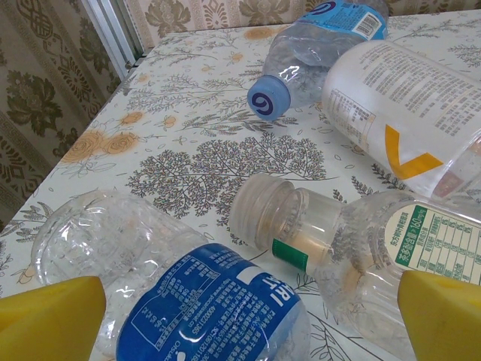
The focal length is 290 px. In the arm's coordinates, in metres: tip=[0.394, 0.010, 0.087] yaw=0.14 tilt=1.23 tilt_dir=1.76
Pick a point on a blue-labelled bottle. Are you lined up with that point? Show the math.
Blue-labelled bottle: pixel (219, 308)
Going straight down, the gripper lands at: (251, 298)
Offset right in the image: about -0.011 m
Offset up in the image: about -0.002 m
Image right, in the arm's axes = (cos(yaw), sin(yaw)) = (cos(0.14), sin(0.14)) = (0.990, 0.140)
Image up, in the arm's axes = (-sin(yaw), cos(yaw)) = (-0.140, 0.990)
Move = offset right * image right + offset up * image up = -0.011 * (0.990, 0.140) + (-0.002) * (-0.140, 0.990) = (-0.011, -0.004) m
New position = tip + move = (0.394, 0.010) + (-0.011, -0.004) = (0.383, 0.006) m
Distance to move = sqrt((-0.011)^2 + (-0.004)^2) = 0.012 m
Lined up (within 0.02 m)? 0.012 < 0.02, so yes
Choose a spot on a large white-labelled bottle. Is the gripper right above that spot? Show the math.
Large white-labelled bottle: pixel (406, 113)
Going straight down, the gripper lands at: (251, 298)
Offset right in the image: about 0.087 m
Offset up in the image: about 0.096 m
Image right, in the arm's axes = (cos(yaw), sin(yaw)) = (cos(0.14), sin(0.14)) = (0.990, 0.140)
Image up, in the arm's axes = (-sin(yaw), cos(yaw)) = (-0.140, 0.990)
Move = offset right * image right + offset up * image up = 0.087 * (0.990, 0.140) + 0.096 * (-0.140, 0.990) = (0.073, 0.107) m
New position = tip + move = (0.394, 0.010) + (0.073, 0.107) = (0.467, 0.117) m
Distance to move = sqrt(0.073^2 + 0.107^2) = 0.130 m
Lined up (within 0.02 m)? 0.130 >= 0.02, so no
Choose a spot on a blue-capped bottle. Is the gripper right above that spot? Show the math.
Blue-capped bottle: pixel (301, 71)
Going straight down, the gripper lands at: (251, 298)
Offset right in the image: about 0.041 m
Offset up in the image: about 0.178 m
Image right, in the arm's axes = (cos(yaw), sin(yaw)) = (cos(0.14), sin(0.14)) = (0.990, 0.140)
Image up, in the arm's axes = (-sin(yaw), cos(yaw)) = (-0.140, 0.990)
Move = offset right * image right + offset up * image up = 0.041 * (0.990, 0.140) + 0.178 * (-0.140, 0.990) = (0.016, 0.182) m
New position = tip + move = (0.394, 0.010) + (0.016, 0.182) = (0.410, 0.192) m
Distance to move = sqrt(0.016^2 + 0.182^2) = 0.183 m
Lined up (within 0.02 m)? 0.183 >= 0.02, so no
